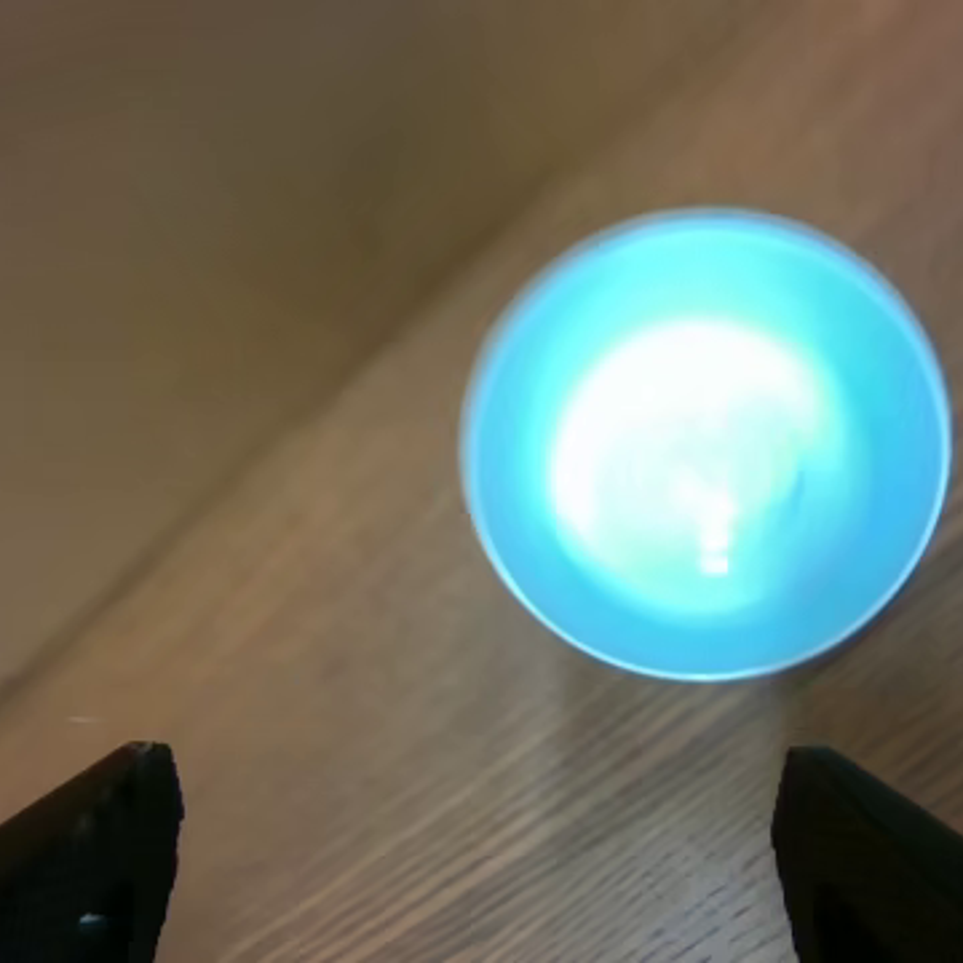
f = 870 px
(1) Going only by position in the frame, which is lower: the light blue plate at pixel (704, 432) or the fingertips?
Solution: The fingertips.
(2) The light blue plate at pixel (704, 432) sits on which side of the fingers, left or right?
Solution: Right.
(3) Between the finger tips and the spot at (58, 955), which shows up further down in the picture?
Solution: The spot at (58, 955).
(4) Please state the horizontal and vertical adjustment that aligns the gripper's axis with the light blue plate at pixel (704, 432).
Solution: Right 7.1 centimetres, down 2.4 centimetres.
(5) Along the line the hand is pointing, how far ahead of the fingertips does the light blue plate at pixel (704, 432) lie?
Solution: 17.1 centimetres.
